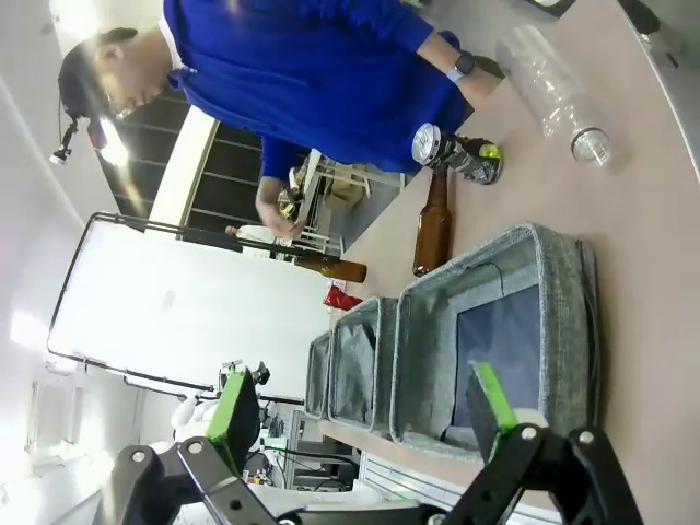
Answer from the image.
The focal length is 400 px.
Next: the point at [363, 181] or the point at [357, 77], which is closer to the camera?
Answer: point at [357, 77]
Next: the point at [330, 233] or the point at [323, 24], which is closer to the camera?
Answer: point at [323, 24]
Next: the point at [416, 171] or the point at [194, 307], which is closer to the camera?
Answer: point at [416, 171]
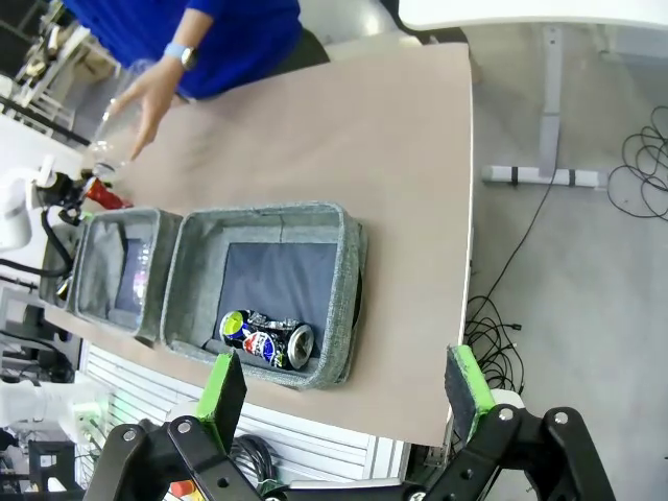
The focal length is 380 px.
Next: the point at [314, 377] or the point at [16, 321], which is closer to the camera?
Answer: point at [314, 377]
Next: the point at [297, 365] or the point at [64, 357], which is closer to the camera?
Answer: point at [297, 365]
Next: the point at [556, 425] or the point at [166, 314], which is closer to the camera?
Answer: point at [556, 425]
